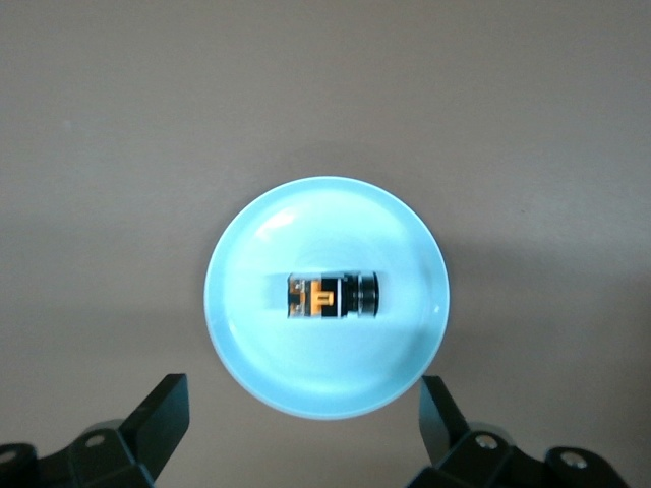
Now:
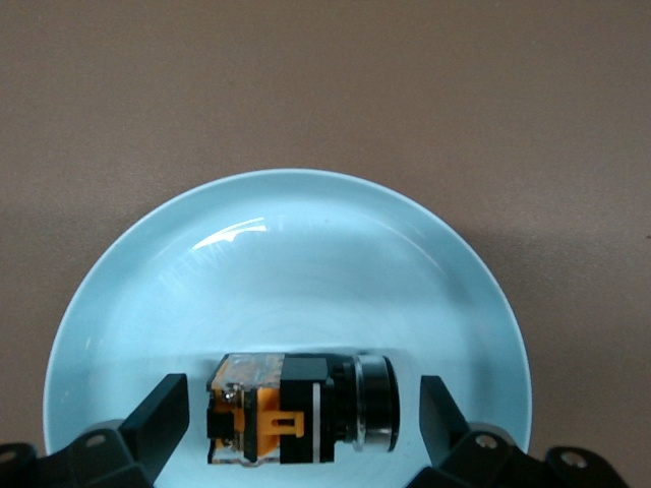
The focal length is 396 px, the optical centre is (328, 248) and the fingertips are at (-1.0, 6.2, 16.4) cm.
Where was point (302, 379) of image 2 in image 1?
[332, 277]
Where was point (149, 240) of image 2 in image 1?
[251, 216]
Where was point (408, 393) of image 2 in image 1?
[384, 292]
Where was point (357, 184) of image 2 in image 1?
[361, 184]
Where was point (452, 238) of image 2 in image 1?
[411, 215]
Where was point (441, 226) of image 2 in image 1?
[405, 208]
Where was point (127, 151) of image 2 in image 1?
[238, 166]
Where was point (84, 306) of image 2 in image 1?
[222, 247]
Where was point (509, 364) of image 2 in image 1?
[439, 280]
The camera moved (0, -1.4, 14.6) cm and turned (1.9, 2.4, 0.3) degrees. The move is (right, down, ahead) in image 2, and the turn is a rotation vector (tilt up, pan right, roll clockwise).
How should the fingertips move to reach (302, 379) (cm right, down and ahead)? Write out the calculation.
In image 1: (332, 277)
Lens distortion: small
Corrected for the turn = (332, 277) rotated by (-1.9, -2.4, -0.3) degrees = (316, 290)
Shift in y = 290 - 379 = -89 px
Pixels from centre = 290 - 248 = 42 px
Depth = (focal length × move down - pixels from centre × move ahead) / shift = (396 × (-1.4) - 42 × 14.6) / (-89) = (-554.4 - 613.2) / (-89) = -1167.6 / (-89) = 13.1 cm
Right of the camera = (x - centre x) × depth / focal length = (302 - 328) × 13.1 / 396 = -0.9 cm
Down from the camera = (y - centre y) × depth / focal length = (379 - 248) × 13.1 / 396 = 4.3 cm
From the fingertips = (right, down, depth) - fingertips = (-0.9, 4.3, 13.1) - (-1.0, 6.2, 16.4) = (0.1, -1.9, -3.3) cm
Would closing now pinch that exact spot? no
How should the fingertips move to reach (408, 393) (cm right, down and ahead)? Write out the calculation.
In image 1: (384, 292)
Lens distortion: small
Corrected for the turn = (384, 292) rotated by (-1.9, -2.4, -0.3) degrees = (368, 305)
Shift in y = 305 - 393 = -88 px
Pixels from centre = 305 - 248 = 57 px
Depth = (focal length × move down - pixels from centre × move ahead) / shift = (396 × (-1.4) - 57 × 14.6) / (-88) = (-554.4 - 832.2) / (-88) = -1386.6 / (-88) = 15.8 cm
Right of the camera = (x - centre x) × depth / focal length = (408 - 328) × 15.8 / 396 = 3.2 cm
Down from the camera = (y - centre y) × depth / focal length = (393 - 248) × 15.8 / 396 = 5.8 cm
From the fingertips = (right, down, depth) - fingertips = (3.2, 5.8, 15.8) - (-1.0, 6.2, 16.4) = (4.2, -0.4, -0.6) cm
Would closing now pinch that exact spot? maybe
